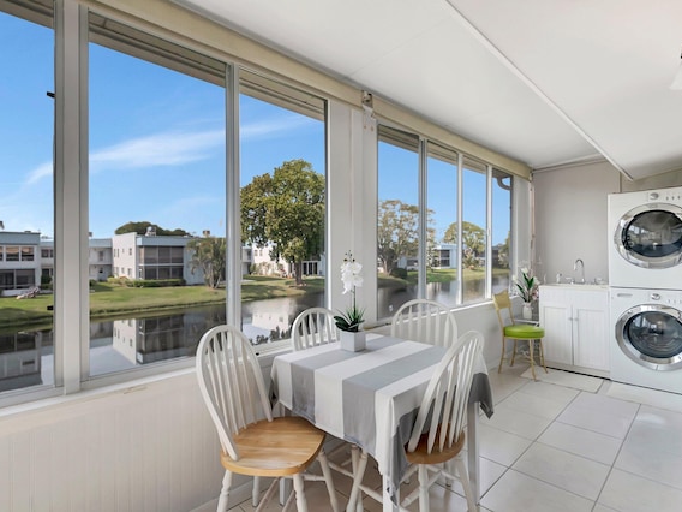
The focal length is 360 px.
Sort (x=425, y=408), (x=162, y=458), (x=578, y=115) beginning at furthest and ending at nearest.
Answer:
1. (x=578, y=115)
2. (x=162, y=458)
3. (x=425, y=408)

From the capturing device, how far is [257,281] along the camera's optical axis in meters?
2.21

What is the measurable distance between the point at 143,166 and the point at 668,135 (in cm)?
344

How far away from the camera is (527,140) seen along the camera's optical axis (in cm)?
365

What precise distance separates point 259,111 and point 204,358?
1504mm

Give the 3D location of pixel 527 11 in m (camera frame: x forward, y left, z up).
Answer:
(1.26, -0.66, 0.87)

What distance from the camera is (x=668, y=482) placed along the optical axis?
2001 mm

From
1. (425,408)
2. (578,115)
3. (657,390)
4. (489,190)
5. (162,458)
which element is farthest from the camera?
(489,190)

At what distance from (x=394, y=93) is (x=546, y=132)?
1741mm

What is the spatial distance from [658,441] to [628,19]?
267cm

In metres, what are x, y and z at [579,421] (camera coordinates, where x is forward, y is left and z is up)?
(2.73, -1.84, -1.27)

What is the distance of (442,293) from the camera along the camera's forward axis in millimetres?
3581

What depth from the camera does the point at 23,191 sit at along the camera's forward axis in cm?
151

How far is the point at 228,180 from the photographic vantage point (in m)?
2.08

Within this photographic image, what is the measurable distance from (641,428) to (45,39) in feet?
14.0

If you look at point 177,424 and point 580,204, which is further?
point 580,204

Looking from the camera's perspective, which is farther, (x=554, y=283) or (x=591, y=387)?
(x=554, y=283)

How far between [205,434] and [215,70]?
1.98 meters

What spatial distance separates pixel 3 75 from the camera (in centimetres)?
148

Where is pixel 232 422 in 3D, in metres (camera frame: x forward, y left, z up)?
(1.65, 0.50, -0.77)

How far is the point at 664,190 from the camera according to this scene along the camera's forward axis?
301cm

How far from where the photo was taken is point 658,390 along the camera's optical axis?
10.0 ft

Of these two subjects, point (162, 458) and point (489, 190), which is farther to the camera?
point (489, 190)
